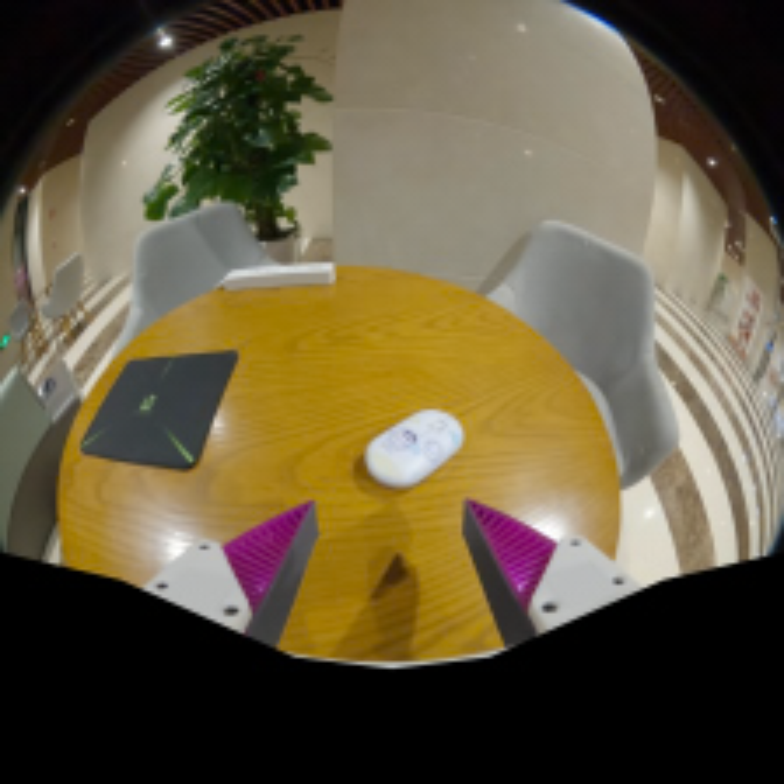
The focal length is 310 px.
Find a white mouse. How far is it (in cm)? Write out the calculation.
Position in the image: (407, 453)
Endpoints: (400, 426), (429, 469)
Span in the image = √((429 - 400)² + (469 - 426)²) = 52 px
Physical span ≈ 5.0 cm
Depth = focal length · physical span / span in the image = 310 · 5.0 / 52 = 29.8 cm
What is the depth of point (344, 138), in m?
0.691
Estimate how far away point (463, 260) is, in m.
1.050
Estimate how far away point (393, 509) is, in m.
0.255
